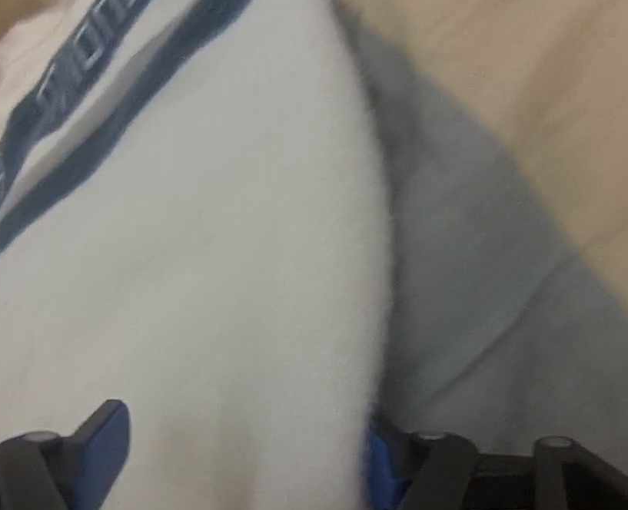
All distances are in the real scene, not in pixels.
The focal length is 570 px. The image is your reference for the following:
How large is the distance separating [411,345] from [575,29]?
0.345 feet

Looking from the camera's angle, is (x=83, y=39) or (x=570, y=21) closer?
(x=570, y=21)

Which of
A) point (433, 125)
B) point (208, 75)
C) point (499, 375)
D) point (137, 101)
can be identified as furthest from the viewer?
point (137, 101)

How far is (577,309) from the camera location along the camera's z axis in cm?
13.0

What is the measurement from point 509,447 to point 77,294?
0.626ft

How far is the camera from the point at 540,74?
5.90 inches

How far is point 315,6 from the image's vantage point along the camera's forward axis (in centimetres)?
20.2

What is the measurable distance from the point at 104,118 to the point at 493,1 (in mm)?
210

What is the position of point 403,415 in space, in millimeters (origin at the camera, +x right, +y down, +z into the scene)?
(25, 43, 149)

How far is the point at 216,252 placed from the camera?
0.192 metres

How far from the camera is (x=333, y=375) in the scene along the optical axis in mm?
142

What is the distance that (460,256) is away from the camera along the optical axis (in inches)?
6.04

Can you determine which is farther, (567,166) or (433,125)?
(433,125)

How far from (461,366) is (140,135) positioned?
185mm

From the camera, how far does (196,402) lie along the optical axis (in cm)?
17.1

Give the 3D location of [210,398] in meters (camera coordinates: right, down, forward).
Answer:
(-0.031, 0.044, 0.168)

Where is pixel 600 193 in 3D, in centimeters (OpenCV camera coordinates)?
(7.5, -1.6, 13.3)

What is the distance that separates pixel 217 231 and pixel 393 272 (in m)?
0.066

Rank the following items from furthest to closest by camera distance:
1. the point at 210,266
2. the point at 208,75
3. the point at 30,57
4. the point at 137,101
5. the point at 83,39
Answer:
the point at 30,57, the point at 83,39, the point at 137,101, the point at 208,75, the point at 210,266

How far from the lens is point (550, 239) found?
139 mm

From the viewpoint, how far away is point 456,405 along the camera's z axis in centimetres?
14.1

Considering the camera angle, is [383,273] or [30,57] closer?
[383,273]
